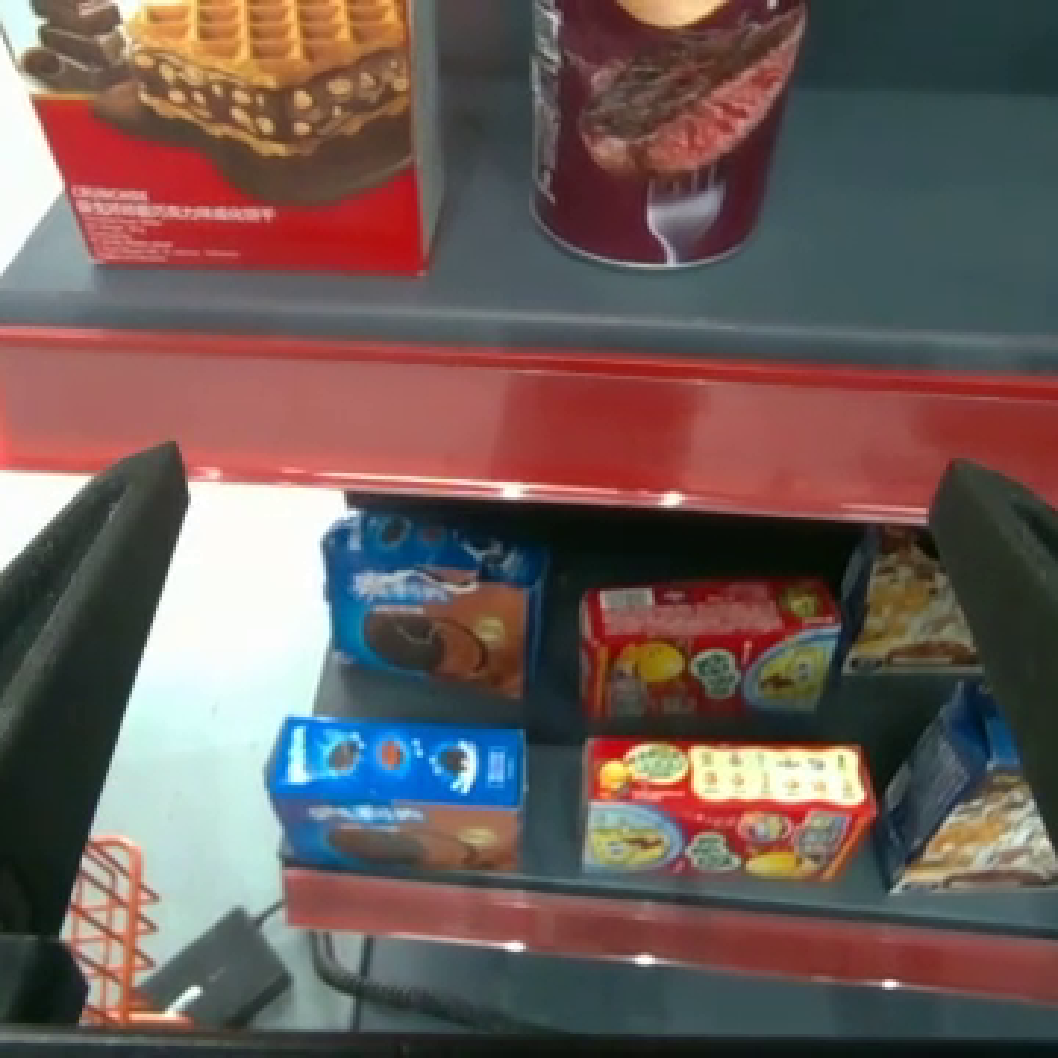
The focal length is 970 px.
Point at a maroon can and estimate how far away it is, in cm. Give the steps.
Position in the image: (662, 72)
Edges: (539, 133), (777, 133)
Apparent size = 777 - 539 = 238 px
Actual size ≈ 5.8 cm
Depth = focal length · actual size / apparent size = 970 · 5.8 / 238 = 23.6 cm
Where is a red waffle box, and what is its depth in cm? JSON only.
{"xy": [236, 113], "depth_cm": 22.6}
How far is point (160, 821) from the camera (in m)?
1.107
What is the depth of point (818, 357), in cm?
23.8
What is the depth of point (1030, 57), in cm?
31.9
